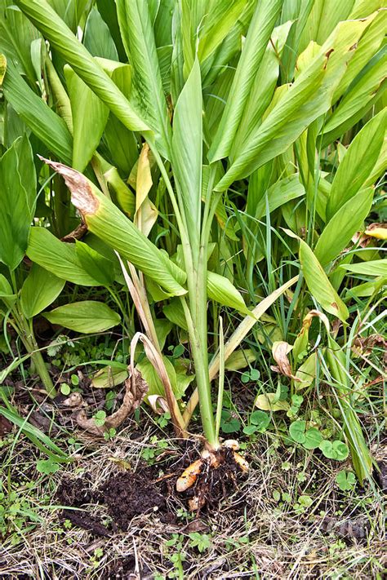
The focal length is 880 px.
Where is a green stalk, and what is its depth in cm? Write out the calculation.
Location: (31, 343)
Opposite edges: (10, 270), (52, 397)
Size in pixels = √((52 − 10)² + (397 − 270)²) = 134 px
Real size ≈ 26.3 cm
Depth = focal length × real size ÷ size in pixels = 880 × 26.3 ÷ 134 = 172.7 cm
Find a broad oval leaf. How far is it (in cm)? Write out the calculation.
Location: (85, 119)
Opposite edges: (70, 67), (84, 169)
Size in pixels = √((84 − 70)² + (169 − 67)²) = 103 px
Real size ≈ 18.4 cm
Depth = focal length × real size ÷ size in pixels = 880 × 18.4 ÷ 103 = 157.2 cm
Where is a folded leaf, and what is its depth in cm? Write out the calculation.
Location: (120, 231)
Opposite edges: (46, 159), (184, 293)
Size in pixels = √((184 − 46)² + (293 − 159)²) = 192 px
Real size ≈ 31.7 cm
Depth = focal length × real size ÷ size in pixels = 880 × 31.7 ÷ 192 = 145.3 cm
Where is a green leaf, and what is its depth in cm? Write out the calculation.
Location: (189, 151)
Opposite edges: (193, 63), (193, 250)
Size in pixels = 250 − 63 = 187 px
Real size ≈ 32.5 cm
Depth = focal length × real size ÷ size in pixels = 880 × 32.5 ÷ 187 = 152.9 cm
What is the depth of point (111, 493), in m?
1.57
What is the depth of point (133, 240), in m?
1.46
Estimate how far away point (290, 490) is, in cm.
159.0
